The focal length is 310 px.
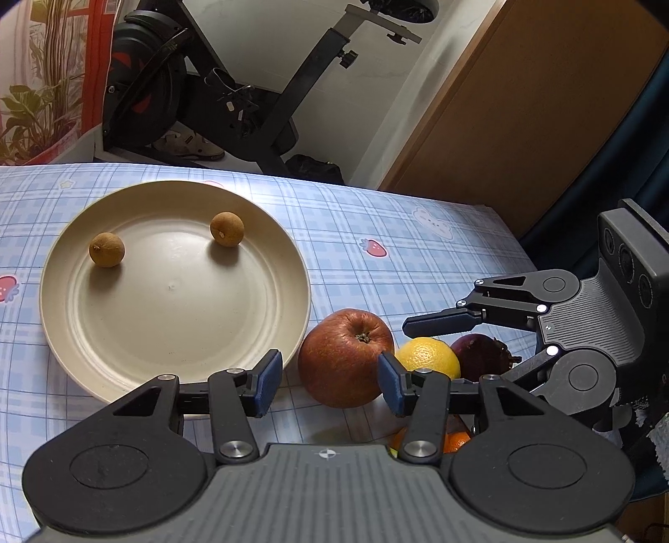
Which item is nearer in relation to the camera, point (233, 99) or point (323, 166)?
point (233, 99)

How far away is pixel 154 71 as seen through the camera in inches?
26.06

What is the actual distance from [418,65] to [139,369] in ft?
3.40

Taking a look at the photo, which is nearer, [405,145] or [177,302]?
[177,302]

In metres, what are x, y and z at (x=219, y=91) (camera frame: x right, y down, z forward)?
(-0.242, -0.421, 0.570)

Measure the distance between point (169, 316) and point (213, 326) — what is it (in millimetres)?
32

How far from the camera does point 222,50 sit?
0.87 meters

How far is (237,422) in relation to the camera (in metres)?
0.07

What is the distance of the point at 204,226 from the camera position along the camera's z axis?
246 millimetres

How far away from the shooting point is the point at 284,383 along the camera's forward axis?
0.20 meters

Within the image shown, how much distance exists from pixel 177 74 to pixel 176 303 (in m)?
0.88

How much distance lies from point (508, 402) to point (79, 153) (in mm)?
1112

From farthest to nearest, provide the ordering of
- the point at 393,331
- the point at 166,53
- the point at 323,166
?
the point at 323,166, the point at 166,53, the point at 393,331

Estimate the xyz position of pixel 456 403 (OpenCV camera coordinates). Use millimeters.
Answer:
(43, 41, 92)

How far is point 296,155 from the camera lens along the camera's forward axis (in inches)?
43.92

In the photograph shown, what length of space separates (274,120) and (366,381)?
33.00 inches

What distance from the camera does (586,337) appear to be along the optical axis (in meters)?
0.14

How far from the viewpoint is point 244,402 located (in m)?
0.10

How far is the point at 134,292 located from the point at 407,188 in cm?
50.7

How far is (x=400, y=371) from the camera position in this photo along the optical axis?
0.12 meters

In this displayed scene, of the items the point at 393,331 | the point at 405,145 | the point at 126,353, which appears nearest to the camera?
the point at 126,353

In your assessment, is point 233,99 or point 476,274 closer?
point 476,274

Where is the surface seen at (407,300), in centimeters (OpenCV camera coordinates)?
(7.6, 1.9, 29.6)
